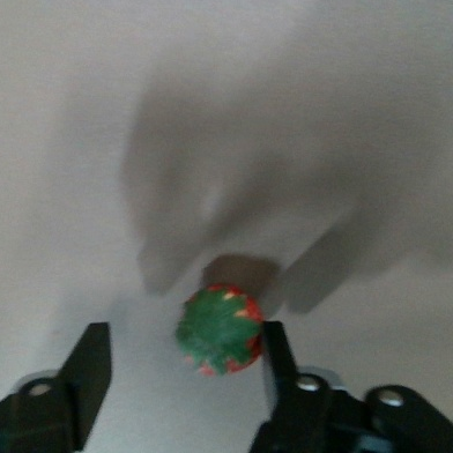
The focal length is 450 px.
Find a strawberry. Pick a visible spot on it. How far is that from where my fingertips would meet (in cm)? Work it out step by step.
Where the fingertips would meet: at (186, 340), depth ~ 16.4 cm
Strawberry: at (218, 331), depth ~ 14.6 cm
Forward = object depth - fingertip depth = 14.6 - 16.4 = -1.8 cm
Right of the fingertips ~ 1.2 cm
Down from the fingertips ~ -1.0 cm
Straight-line distance = sqrt(forward**2 + right**2 + down**2) = sqrt((-1.8)**2 + 1.2**2 + (-1.0)**2) = 2.4 cm
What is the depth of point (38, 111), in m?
0.151
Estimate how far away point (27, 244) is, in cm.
17.2
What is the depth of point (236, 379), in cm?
18.2
